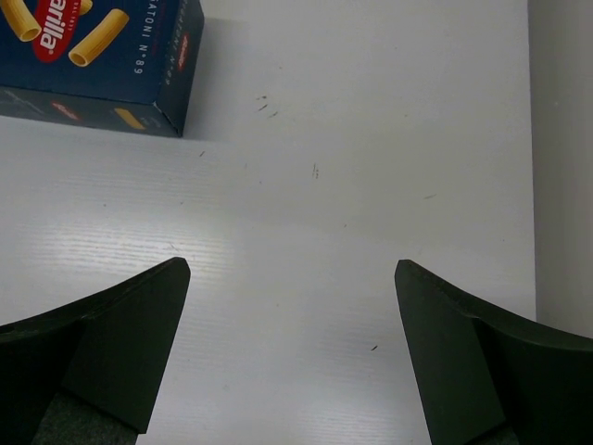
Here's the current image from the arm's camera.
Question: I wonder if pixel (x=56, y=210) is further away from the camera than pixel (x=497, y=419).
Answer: Yes.

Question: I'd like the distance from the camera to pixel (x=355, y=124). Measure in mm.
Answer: About 383 millimeters.

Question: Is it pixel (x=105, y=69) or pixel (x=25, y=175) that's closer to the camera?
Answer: Pixel (x=105, y=69).

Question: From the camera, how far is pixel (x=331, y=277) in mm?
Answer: About 355 millimeters.

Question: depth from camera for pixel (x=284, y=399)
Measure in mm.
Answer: About 334 millimeters.

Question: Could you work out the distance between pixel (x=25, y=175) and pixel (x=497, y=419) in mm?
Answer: About 435 millimeters.

